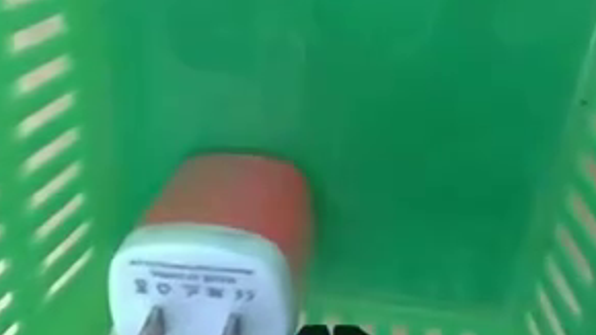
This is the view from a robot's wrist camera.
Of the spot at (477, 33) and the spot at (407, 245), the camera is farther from the spot at (407, 245).
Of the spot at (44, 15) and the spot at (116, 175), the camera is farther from the spot at (116, 175).
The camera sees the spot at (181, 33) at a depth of 12.8 centimeters.
